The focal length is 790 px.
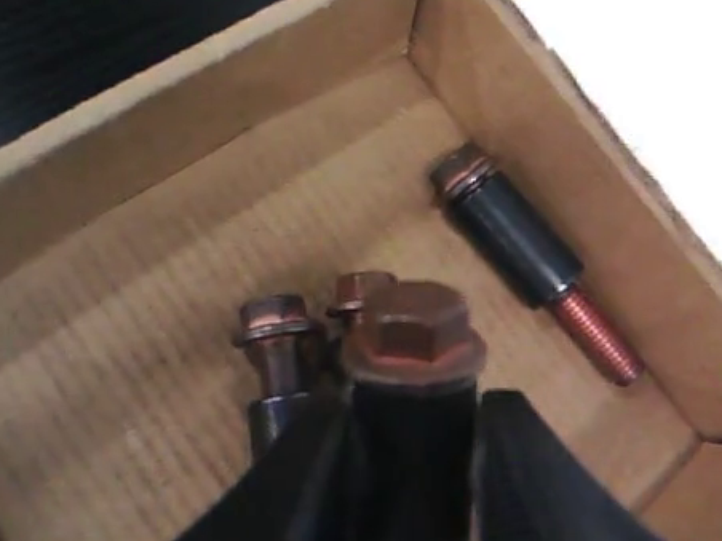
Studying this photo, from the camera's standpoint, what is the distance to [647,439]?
0.205 m

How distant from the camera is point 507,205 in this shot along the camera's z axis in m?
0.195

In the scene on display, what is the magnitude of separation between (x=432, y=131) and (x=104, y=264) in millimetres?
91

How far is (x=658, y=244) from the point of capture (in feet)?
0.598

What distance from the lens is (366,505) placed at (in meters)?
0.110

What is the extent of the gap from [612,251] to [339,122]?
0.078 m

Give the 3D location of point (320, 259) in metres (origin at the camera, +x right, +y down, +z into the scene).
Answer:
(-0.010, -0.003, 0.201)

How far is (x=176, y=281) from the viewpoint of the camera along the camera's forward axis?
0.634 ft

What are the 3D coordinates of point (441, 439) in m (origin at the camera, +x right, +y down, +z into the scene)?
(0.011, 0.022, 0.104)

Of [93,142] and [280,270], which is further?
[280,270]

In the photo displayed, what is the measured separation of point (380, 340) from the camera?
106 mm

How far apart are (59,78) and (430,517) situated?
15.0cm

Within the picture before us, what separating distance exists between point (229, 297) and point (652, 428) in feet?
0.373

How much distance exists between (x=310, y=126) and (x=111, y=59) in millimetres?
53

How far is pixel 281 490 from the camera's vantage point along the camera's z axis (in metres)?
0.088

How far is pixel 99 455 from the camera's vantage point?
182 millimetres

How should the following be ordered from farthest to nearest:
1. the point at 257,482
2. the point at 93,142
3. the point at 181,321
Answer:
the point at 181,321
the point at 93,142
the point at 257,482

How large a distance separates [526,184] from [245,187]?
0.240 ft

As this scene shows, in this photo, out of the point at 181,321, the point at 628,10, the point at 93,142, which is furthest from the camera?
the point at 628,10

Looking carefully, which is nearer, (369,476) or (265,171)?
(369,476)

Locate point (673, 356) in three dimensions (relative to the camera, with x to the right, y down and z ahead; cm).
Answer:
(7.9, 2.2, 19.8)

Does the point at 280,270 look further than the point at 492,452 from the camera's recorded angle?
Yes

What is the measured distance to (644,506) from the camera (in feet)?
0.648
